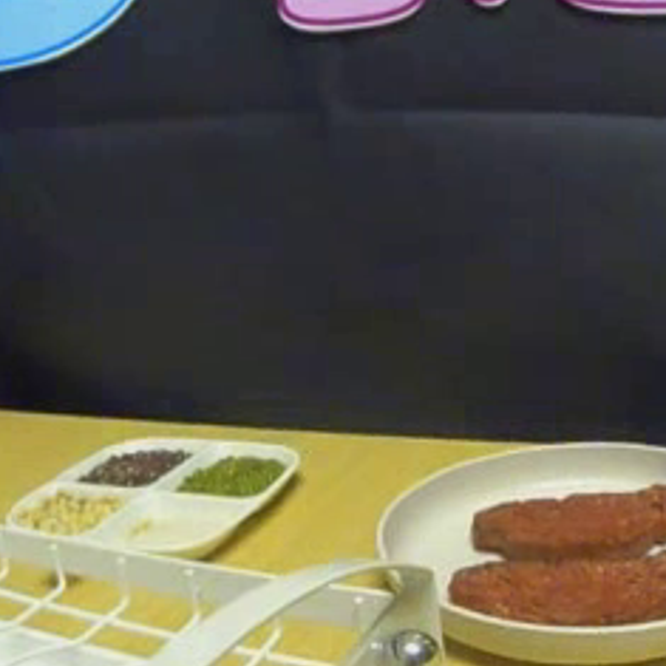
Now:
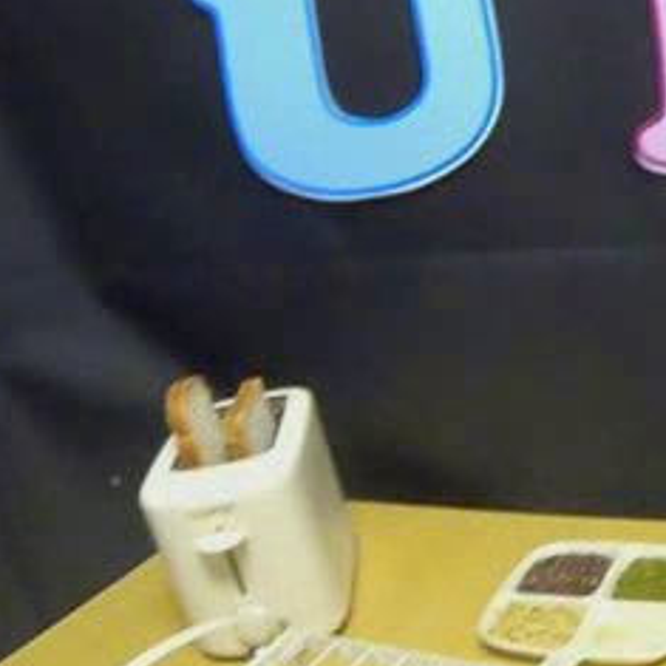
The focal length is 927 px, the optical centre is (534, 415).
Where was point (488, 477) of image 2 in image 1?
[118, 379]
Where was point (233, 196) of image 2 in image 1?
out of view
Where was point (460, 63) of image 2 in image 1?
out of view
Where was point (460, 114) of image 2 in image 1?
out of view
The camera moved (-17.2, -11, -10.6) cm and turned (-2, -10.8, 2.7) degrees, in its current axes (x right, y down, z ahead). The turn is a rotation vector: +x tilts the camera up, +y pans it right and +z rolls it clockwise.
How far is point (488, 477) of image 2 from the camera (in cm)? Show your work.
Match in image 1: (118, 379)
Lens distortion: too large to triangulate
Estimated depth ≈ 87.9 cm
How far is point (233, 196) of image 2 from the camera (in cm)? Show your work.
Match in image 1: out of view, so can't triangulate
Estimated depth ≈ 83.8 cm
